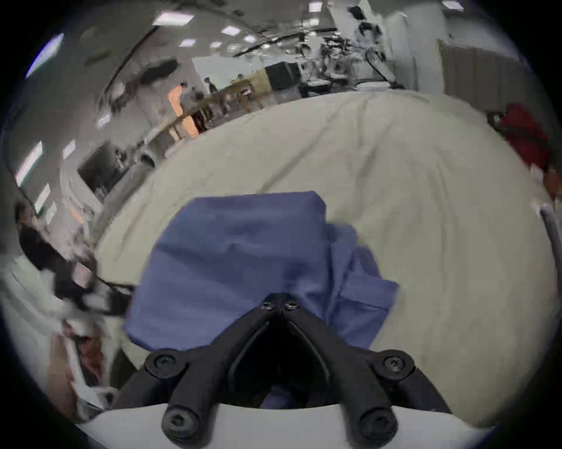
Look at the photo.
How far into the scene is the point at (213, 172), counting from the camera?
A) 31.7 centimeters B) 106.6 centimeters C) 58.1 centimeters
Answer:
A) 31.7 centimeters
Who's farther from the camera here, the point at (181, 204) or the point at (207, 151)?
A) the point at (181, 204) B) the point at (207, 151)
Answer:
B) the point at (207, 151)
How much more depth does the point at (160, 185) have than the point at (161, 302)?
A) 13.6 centimeters B) 45.2 centimeters C) 82.3 centimeters D) 24.8 centimeters
Answer:
D) 24.8 centimeters
Give the depth of the point at (341, 290) relative to the camera.
A) 25.1 centimeters B) 14.6 centimeters C) 8.5 centimeters
Answer:
B) 14.6 centimeters
Camera distance of the point at (159, 340)?
A) 14.3 centimeters B) 6.7 centimeters C) 30.8 centimeters D) 3.1 centimeters
Answer:
A) 14.3 centimeters
